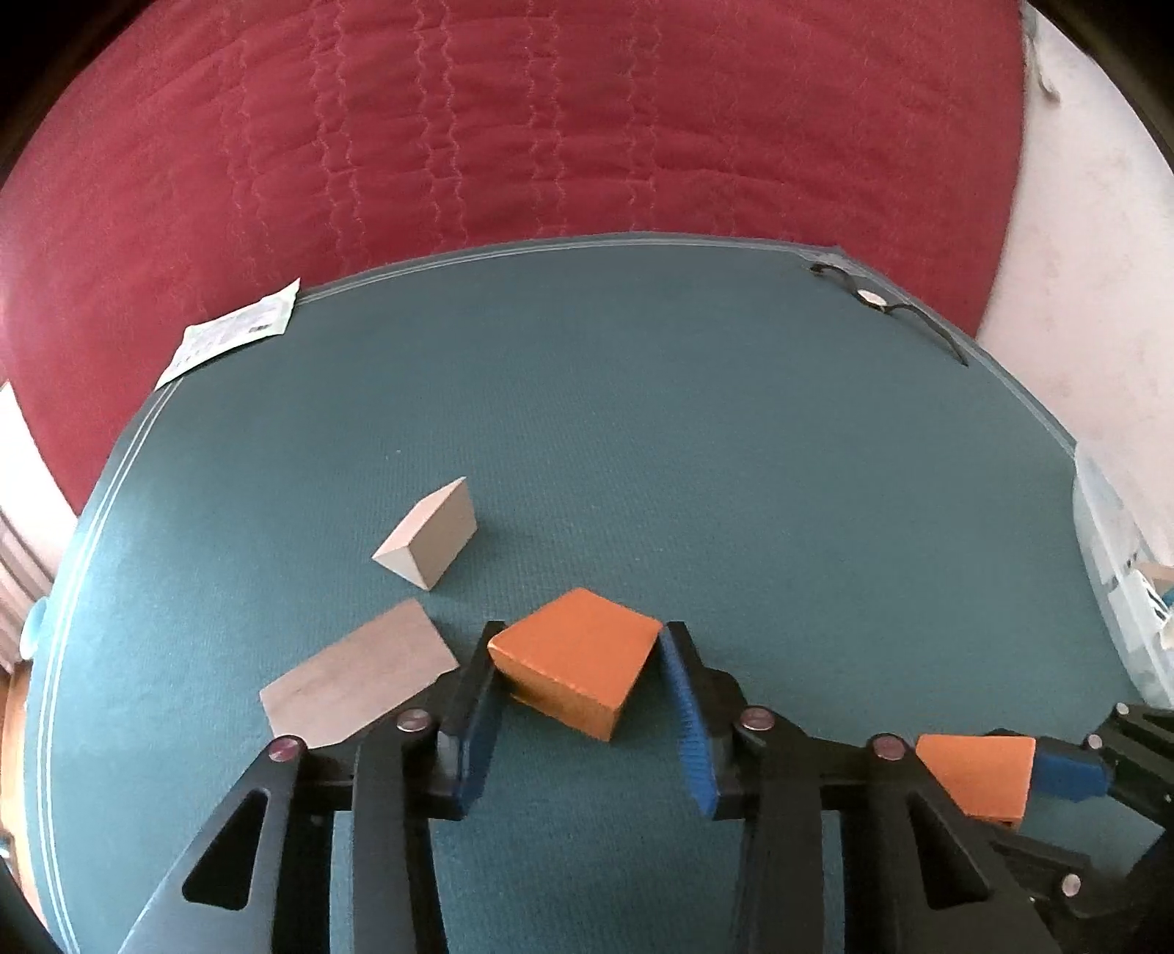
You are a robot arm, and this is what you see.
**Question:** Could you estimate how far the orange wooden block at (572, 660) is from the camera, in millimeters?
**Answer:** Roughly 97 millimeters

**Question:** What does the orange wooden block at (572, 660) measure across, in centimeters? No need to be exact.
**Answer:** Roughly 3 centimeters

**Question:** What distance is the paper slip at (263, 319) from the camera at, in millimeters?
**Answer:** Roughly 290 millimeters

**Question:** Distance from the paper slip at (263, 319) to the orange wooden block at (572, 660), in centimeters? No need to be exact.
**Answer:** Roughly 40 centimeters

